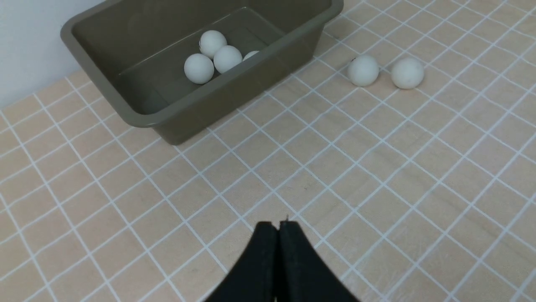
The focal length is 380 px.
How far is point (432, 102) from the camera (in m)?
0.487
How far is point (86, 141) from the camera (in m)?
0.488
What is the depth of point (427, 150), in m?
0.446
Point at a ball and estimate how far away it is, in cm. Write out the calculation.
Location: (408, 69)
Endpoints: (391, 73), (423, 73)
Span in the image = 423 - 391 = 32 px
Real span ≈ 3.9 cm
Depth = focal length × real span / span in the image = 380 × 3.9 / 32 = 46.3 cm
